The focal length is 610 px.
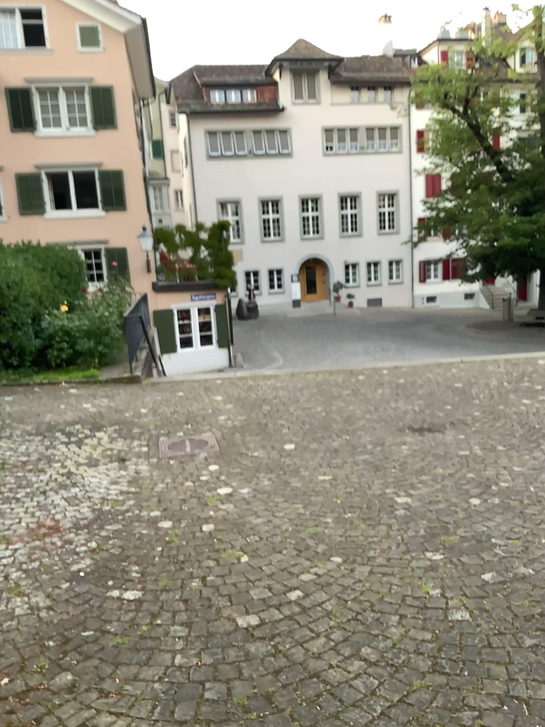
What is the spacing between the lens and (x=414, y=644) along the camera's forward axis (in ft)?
8.41

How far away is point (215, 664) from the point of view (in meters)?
2.52

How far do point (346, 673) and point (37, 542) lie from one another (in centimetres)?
226

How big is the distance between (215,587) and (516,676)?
1.48 metres

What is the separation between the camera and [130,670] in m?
2.51

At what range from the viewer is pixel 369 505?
4.18m

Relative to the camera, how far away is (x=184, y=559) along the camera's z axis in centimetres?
352

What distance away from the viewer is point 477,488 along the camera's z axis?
435cm

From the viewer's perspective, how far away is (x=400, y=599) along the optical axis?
2928mm

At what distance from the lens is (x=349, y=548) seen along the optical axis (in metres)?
3.52

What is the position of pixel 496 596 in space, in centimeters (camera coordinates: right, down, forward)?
(106, 112, 290)

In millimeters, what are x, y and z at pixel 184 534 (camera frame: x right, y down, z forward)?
(-570, 1103, 3900)

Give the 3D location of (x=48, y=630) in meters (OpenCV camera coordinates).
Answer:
(-1.05, 1.25, 2.83)

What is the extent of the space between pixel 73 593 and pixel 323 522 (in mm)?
1567

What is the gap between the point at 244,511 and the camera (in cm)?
423
